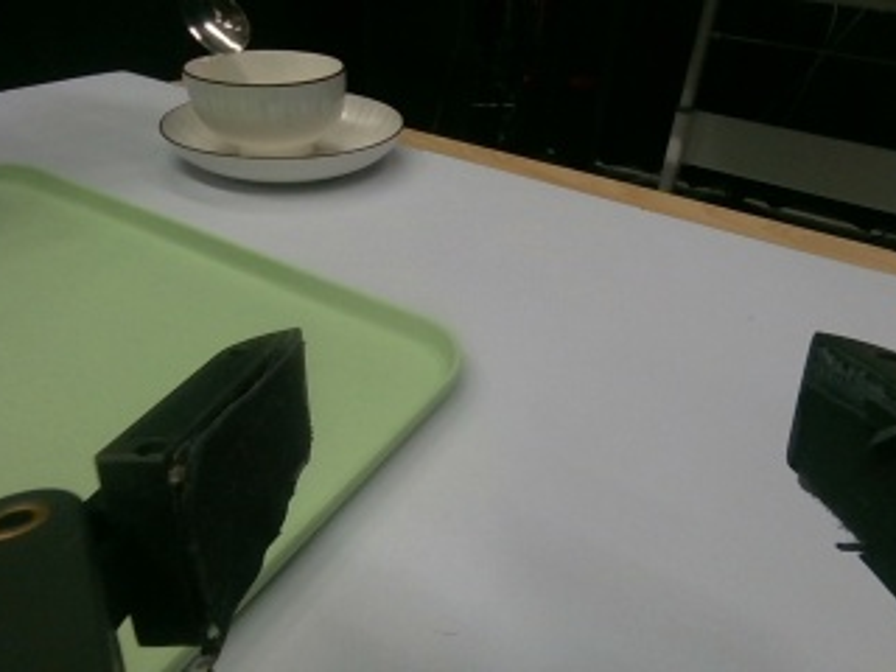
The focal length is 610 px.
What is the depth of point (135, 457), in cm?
6.3
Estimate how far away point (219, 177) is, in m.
0.443
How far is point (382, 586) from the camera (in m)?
0.190
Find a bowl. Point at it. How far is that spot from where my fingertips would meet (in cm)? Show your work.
Where the fingertips would meet: pixel (536, 382), depth ≈ 11.2 cm
Bowl: pixel (264, 93), depth ≈ 39.7 cm
Forward = object depth - fingertip depth = 39.7 - 11.2 = 28.5 cm
Right of the fingertips ≈ -15.5 cm
Down from the fingertips ≈ -16.8 cm
Distance = √(forward² + right² + down²) = √(28.5² + (-15.5)² + (-16.8)²) = 36.5 cm
